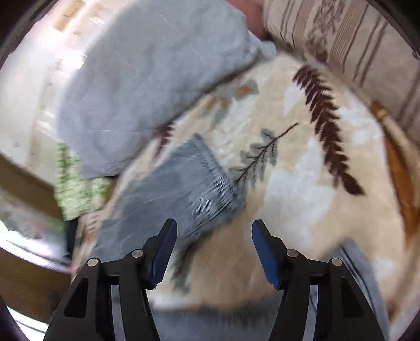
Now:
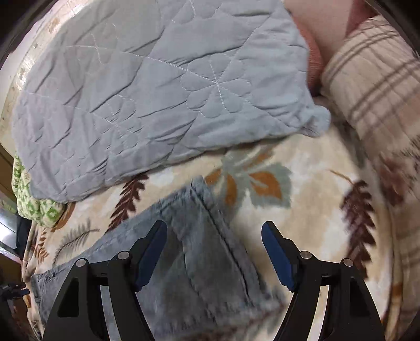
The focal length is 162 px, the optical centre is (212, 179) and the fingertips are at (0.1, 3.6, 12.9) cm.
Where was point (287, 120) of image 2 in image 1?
[242, 56]
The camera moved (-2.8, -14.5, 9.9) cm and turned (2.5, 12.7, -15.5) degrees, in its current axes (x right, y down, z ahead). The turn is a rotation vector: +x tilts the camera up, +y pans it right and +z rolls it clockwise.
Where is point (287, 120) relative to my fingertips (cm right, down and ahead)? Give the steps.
In image 1: (242, 56)
Lens distortion: too large to triangulate
Depth ≈ 17.4 cm
Right of the camera ≈ 9.1 cm
Down from the camera ≈ -7.2 cm
Offset = (right, down, depth) - fingertips = (9.1, -7.2, 17.4) - (0.1, 3.6, 12.9) = (9.0, -10.8, 4.5) cm
Would the fingertips close on that exact spot? no
